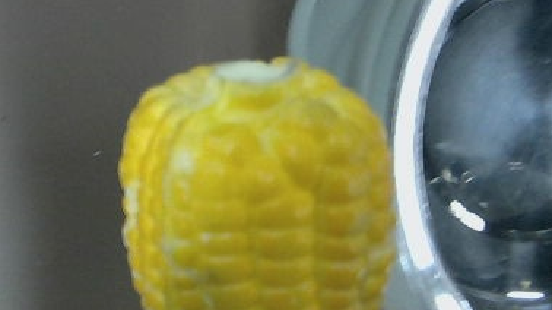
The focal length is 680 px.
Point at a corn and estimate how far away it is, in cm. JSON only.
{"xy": [254, 163], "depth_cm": 11.2}
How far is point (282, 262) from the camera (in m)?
0.116
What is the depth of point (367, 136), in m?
0.119
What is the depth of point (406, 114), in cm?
24.6
